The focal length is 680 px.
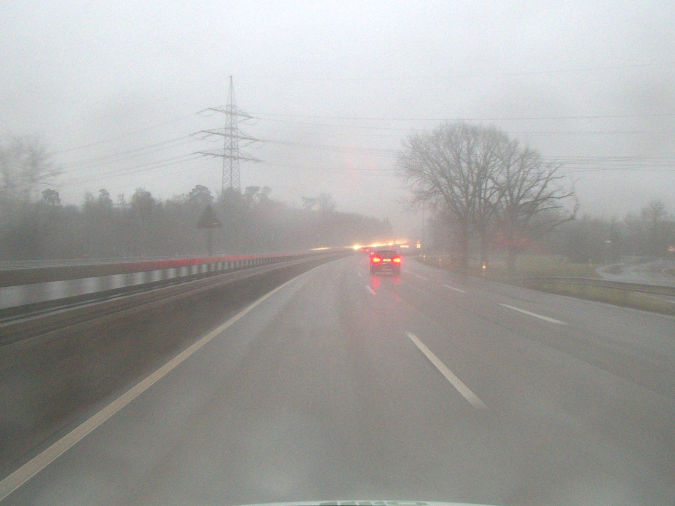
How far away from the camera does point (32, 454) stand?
525cm

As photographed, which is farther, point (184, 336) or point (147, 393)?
point (184, 336)

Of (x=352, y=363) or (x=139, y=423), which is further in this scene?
(x=352, y=363)

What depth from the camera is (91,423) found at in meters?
5.96

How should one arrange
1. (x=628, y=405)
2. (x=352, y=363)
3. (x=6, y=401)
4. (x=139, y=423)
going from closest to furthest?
(x=139, y=423) → (x=6, y=401) → (x=628, y=405) → (x=352, y=363)

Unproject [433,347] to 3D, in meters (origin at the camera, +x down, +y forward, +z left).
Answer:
(1.47, 11.15, -1.57)

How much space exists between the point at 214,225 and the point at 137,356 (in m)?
13.2

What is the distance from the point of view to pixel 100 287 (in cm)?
1091

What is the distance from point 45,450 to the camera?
206 inches

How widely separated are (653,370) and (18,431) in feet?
26.0

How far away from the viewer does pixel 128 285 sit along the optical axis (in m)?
12.3

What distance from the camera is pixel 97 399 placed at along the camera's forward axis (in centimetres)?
677

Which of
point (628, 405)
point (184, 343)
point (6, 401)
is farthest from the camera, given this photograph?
point (184, 343)

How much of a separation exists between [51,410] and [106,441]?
106 cm

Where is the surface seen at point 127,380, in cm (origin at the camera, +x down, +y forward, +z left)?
(141, 793, 244)

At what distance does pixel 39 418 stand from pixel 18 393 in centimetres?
88

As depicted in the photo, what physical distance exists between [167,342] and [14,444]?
5522mm

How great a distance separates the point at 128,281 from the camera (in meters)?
12.3

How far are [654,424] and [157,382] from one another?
5.29 meters

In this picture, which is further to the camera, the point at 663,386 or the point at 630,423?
the point at 663,386

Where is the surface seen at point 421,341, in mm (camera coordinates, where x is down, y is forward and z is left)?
(1457, 11759, -1442)

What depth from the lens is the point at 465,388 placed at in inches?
312

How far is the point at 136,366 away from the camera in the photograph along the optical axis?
8580 millimetres
